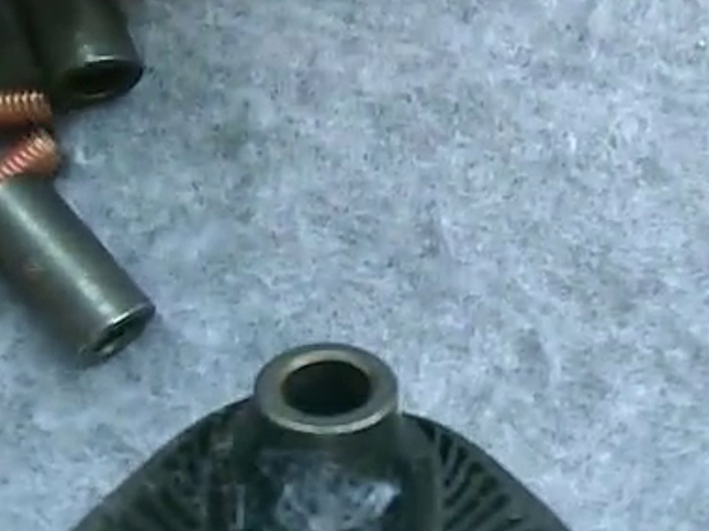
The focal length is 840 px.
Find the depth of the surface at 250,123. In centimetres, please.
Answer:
17.0 centimetres
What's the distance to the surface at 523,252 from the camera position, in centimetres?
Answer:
16.0 centimetres
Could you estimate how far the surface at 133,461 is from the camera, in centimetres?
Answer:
16.2 centimetres
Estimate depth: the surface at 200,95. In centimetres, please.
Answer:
17.3 centimetres
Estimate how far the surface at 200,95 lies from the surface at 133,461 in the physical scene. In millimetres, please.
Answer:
72 millimetres
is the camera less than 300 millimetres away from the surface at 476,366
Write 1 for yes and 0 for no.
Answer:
1
